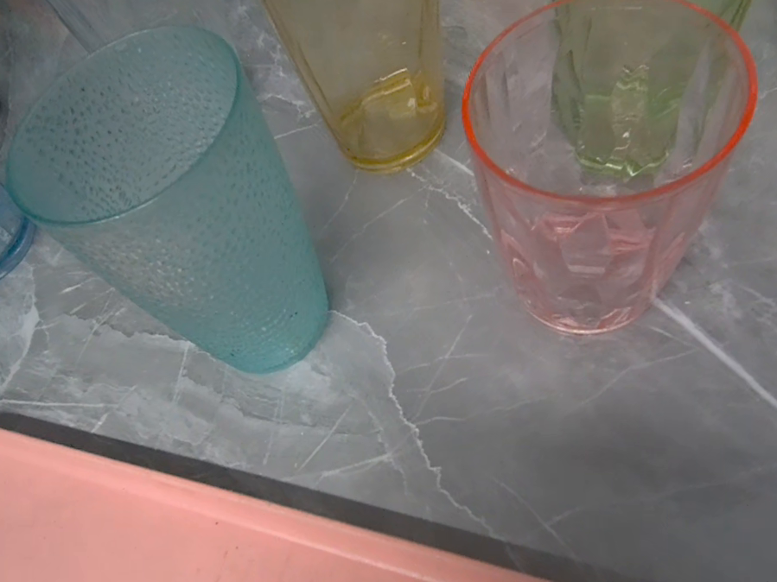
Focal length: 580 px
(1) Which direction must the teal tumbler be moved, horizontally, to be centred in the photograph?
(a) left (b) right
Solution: b
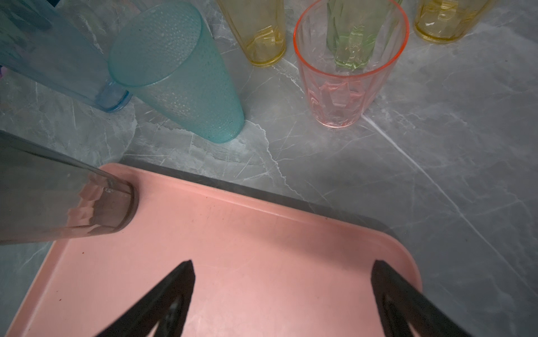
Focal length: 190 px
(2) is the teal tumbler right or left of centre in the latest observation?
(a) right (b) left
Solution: b
